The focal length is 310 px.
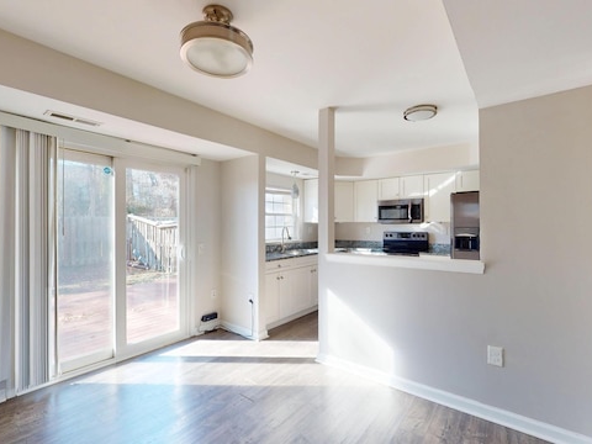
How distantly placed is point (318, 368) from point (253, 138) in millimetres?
2475

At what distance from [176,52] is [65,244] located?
6.32 feet

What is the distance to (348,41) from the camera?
185 centimetres

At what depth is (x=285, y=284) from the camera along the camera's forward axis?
4.10 meters

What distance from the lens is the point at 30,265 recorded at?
230 centimetres

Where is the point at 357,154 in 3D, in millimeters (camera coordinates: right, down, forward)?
(992, -1095, 5014)

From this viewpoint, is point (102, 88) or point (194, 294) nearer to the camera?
point (102, 88)

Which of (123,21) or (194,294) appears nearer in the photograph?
(123,21)

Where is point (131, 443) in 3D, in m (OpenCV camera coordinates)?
(-1.00, 1.34, 1.83)

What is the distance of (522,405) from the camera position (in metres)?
2.04

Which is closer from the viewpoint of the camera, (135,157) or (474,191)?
(135,157)

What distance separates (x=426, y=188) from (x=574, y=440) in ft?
10.9

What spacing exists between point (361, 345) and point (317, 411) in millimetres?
722

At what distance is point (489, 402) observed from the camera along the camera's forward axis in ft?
7.01

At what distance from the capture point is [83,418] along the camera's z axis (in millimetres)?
2048

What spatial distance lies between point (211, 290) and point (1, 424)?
6.85 feet

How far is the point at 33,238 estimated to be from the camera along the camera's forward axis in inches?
90.9

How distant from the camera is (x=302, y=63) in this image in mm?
2113

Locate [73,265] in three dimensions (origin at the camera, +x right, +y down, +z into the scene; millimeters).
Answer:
(-1995, 393, 2699)

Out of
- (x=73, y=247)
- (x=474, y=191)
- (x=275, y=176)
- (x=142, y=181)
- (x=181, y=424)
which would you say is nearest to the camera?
(x=181, y=424)

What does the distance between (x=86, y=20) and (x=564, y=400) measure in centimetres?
357

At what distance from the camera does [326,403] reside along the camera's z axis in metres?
2.28

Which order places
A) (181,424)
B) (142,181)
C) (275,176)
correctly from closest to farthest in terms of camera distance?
1. (181,424)
2. (142,181)
3. (275,176)
